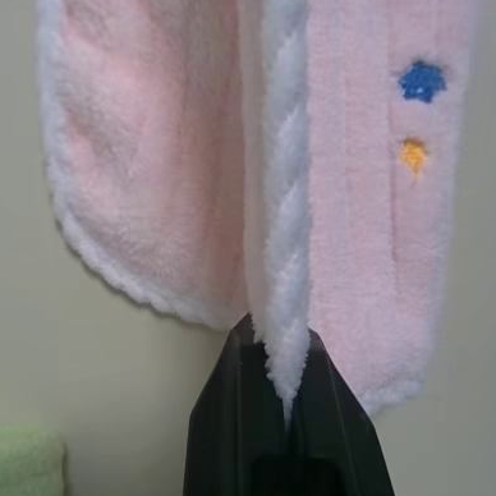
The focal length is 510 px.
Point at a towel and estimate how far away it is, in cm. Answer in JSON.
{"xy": [210, 189], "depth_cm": 14.3}
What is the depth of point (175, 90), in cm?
13.8
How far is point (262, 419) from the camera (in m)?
0.086
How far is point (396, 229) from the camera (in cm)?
15.7
